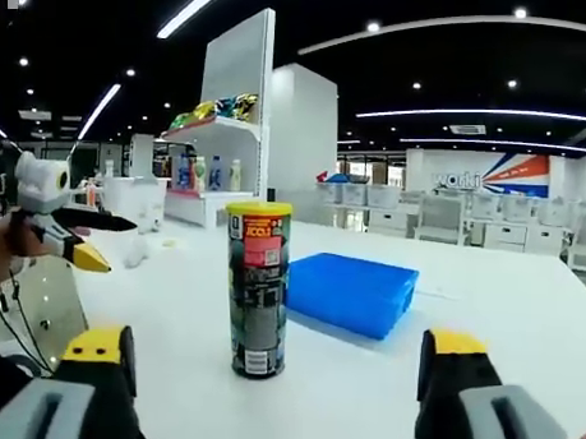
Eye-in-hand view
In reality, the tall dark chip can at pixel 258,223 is 5.8 cm wide.
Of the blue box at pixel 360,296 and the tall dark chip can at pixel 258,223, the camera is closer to the tall dark chip can.
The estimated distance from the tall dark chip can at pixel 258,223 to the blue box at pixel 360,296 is 22.4 cm.
